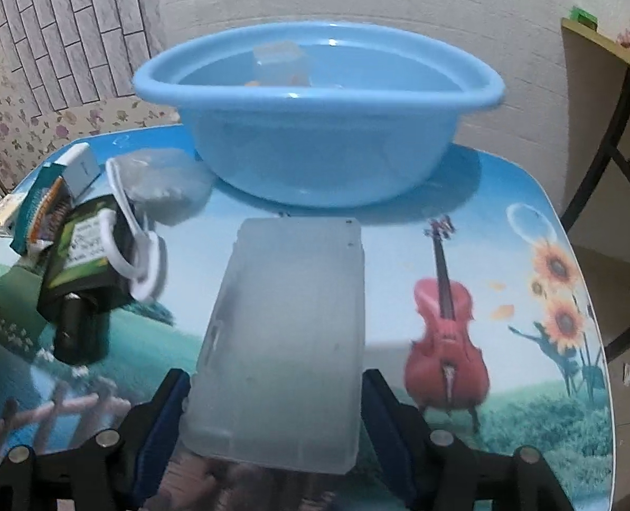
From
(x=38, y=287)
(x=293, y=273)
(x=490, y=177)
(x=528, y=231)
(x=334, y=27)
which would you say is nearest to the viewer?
(x=293, y=273)

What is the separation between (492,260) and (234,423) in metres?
0.175

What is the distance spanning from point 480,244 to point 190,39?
0.745 m

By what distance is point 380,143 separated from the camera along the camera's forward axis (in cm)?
15.1

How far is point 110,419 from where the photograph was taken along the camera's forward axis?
0.114 m

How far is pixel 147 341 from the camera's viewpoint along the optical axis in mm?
144

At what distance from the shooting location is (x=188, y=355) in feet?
0.458

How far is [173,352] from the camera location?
14.1cm

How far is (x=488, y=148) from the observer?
0.707m

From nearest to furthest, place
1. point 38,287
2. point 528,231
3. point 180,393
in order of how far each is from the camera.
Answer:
point 180,393 < point 38,287 < point 528,231

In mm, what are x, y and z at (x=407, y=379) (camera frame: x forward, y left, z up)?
(135, -43, -55)

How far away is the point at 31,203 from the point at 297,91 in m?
0.246

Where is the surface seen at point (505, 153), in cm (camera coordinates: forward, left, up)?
(69.9, -49.3, 27.1)

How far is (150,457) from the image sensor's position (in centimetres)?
6.2

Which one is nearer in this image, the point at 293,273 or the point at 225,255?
the point at 293,273

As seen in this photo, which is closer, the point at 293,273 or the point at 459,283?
the point at 293,273

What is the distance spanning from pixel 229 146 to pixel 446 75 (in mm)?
189

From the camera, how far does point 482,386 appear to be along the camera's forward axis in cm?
13.1

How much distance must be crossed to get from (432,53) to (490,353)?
244 mm

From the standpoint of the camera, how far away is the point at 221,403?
0.098 metres

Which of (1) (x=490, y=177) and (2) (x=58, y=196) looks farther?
(1) (x=490, y=177)

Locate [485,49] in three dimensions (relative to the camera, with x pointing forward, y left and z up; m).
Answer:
(0.521, -0.378, 0.447)

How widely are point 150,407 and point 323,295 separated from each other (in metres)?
0.079
